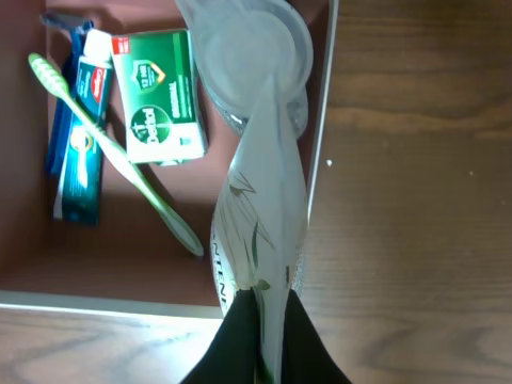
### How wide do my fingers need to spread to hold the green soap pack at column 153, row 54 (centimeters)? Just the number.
5.1

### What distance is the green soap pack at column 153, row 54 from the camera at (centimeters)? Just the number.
23.1

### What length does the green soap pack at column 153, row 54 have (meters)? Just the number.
0.089

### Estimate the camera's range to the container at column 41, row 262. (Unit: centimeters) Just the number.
24.6

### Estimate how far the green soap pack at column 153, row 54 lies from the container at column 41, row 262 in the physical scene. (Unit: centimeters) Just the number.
16.7

